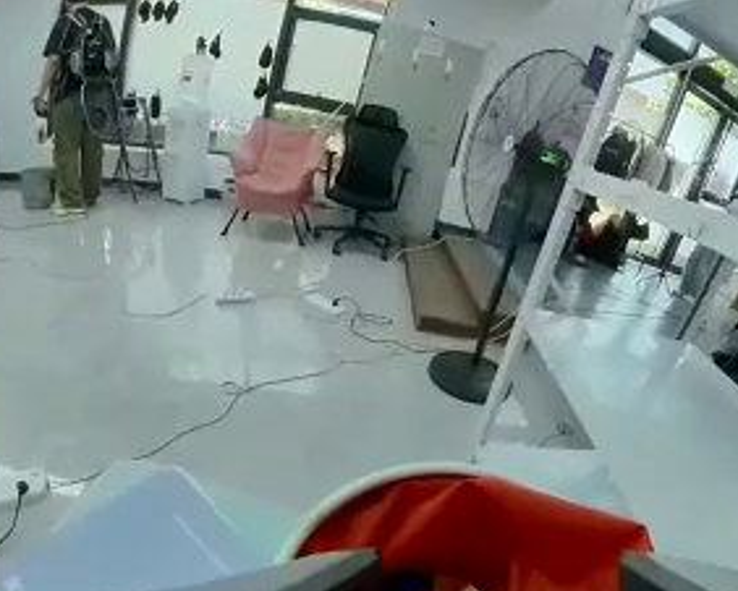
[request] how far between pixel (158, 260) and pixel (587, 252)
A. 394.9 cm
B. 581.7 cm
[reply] A.
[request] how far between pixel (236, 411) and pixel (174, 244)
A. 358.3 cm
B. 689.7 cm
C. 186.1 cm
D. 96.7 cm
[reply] C.
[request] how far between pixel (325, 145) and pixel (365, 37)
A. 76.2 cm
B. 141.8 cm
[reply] B.
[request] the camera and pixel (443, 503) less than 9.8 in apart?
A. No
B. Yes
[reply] B.
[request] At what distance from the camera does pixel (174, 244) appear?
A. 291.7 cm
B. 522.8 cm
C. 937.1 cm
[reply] A.
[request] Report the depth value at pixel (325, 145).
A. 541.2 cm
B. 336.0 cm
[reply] B.
